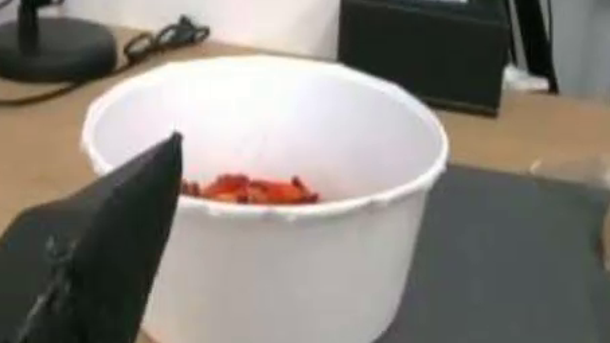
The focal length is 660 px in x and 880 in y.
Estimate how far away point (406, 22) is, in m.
0.75
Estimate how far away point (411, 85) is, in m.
0.77
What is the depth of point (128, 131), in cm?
43.9
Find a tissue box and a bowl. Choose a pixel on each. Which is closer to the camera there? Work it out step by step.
Tissue box: at (442, 49), depth ~ 75.7 cm
Bowl: at (268, 291), depth ~ 34.5 cm
Depths: 34.5 < 75.7
Answer: bowl
